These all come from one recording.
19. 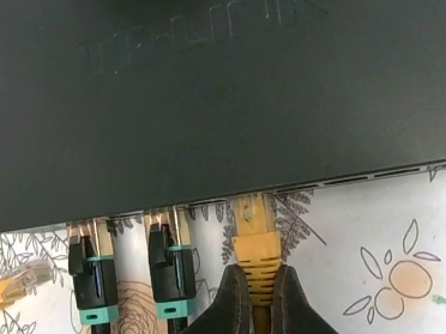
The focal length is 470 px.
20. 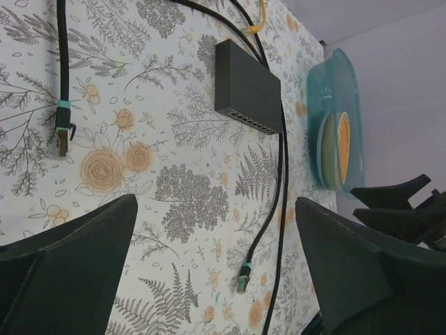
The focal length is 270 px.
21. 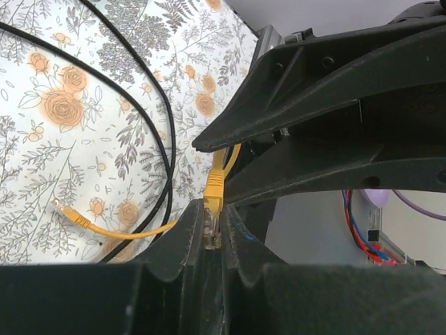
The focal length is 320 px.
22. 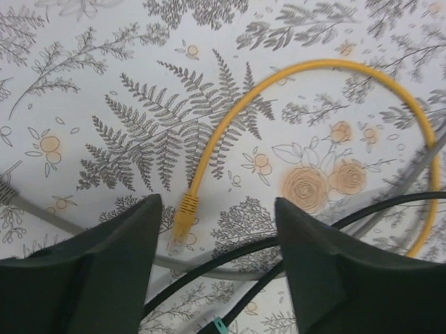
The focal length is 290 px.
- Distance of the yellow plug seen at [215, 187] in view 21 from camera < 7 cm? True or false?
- False.
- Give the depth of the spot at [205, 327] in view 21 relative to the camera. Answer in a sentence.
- The estimated depth of the spot at [205, 327] in view 21 from the camera is 42 cm.
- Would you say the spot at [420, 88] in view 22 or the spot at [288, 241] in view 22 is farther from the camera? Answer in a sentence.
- Seen from the camera, of the spot at [420, 88] in view 22 and the spot at [288, 241] in view 22 the further one is the spot at [420, 88] in view 22.
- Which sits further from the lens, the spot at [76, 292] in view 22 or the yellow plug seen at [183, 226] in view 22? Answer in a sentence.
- Of the yellow plug seen at [183, 226] in view 22 and the spot at [76, 292] in view 22, the more remote from the camera is the yellow plug seen at [183, 226] in view 22.
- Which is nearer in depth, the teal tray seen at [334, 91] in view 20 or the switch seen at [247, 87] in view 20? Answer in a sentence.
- Of the two, the teal tray seen at [334, 91] in view 20 and the switch seen at [247, 87] in view 20, the one nearest the camera is the switch.
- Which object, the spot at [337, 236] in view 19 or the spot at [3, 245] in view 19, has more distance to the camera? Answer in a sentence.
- Comparing how far the spot at [337, 236] in view 19 and the spot at [3, 245] in view 19 are from the camera, the farther is the spot at [3, 245] in view 19.
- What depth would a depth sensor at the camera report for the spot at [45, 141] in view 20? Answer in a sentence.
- The camera is separated from the spot at [45, 141] in view 20 by 21 cm.
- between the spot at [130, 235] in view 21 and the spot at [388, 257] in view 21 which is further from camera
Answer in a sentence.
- In terms of distance to the camera, between the spot at [130, 235] in view 21 and the spot at [388, 257] in view 21 the larger belongs to the spot at [388, 257] in view 21.
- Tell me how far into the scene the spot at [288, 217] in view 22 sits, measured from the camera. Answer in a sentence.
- The photo places the spot at [288, 217] in view 22 at a depth of 12 cm.
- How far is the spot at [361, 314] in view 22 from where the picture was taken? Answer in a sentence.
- The range from the camera to the spot at [361, 314] in view 22 is 6 cm.
